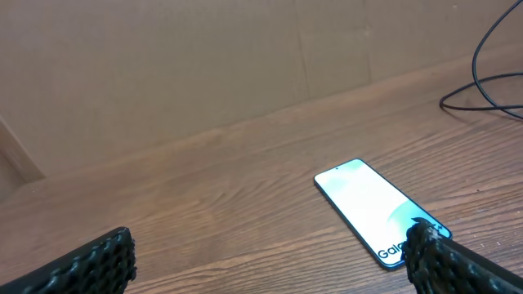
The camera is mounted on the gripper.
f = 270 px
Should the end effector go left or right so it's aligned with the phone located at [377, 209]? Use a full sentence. The side of the gripper that the phone located at [377, 209] is on is the right.
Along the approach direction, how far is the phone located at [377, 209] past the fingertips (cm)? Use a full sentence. In the gripper's forward direction, the gap from the tips to the phone located at [377, 209] measures 16.8 cm.
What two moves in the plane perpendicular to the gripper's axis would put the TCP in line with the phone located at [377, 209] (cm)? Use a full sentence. To center the phone located at [377, 209] on the tool axis, the gripper moves 13.0 cm to the right and 12.2 cm down.
